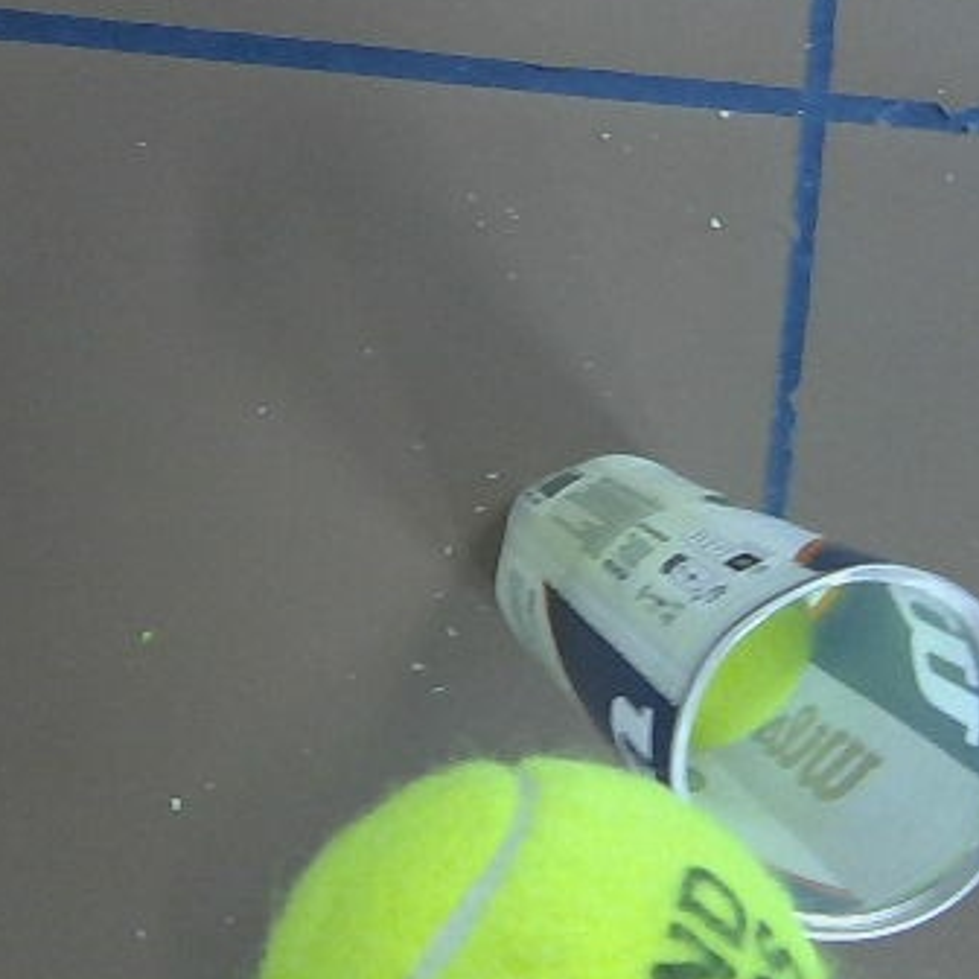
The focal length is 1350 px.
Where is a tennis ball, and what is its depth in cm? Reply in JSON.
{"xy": [543, 916], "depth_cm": 13.6}
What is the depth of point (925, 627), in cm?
31.6
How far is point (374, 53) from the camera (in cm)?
45.4
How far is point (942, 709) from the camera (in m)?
0.314
